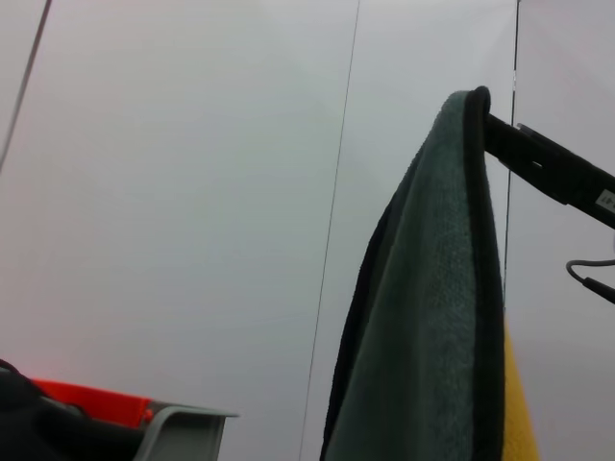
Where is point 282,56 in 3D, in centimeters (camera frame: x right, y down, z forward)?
(-2.3, -22.1, 73.0)

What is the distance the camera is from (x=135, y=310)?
0.564m

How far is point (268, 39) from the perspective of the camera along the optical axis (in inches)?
28.28

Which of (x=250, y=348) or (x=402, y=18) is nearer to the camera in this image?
(x=250, y=348)

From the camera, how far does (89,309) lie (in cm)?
53.5

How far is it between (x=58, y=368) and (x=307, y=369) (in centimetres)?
29.0

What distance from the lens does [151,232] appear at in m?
0.583

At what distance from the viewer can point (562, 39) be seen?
1051 millimetres

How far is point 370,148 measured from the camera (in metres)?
0.812

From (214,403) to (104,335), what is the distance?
14.2 centimetres

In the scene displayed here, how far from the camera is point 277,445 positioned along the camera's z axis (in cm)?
66.3

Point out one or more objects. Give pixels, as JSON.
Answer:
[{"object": "towel", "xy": [432, 318]}]

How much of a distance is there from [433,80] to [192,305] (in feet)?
1.817

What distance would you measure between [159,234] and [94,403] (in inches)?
7.30

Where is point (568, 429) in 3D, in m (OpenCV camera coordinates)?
(0.384, 0.283, 0.851)

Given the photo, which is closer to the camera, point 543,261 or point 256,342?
point 256,342

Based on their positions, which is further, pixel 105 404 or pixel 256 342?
pixel 256 342

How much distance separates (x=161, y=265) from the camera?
587mm
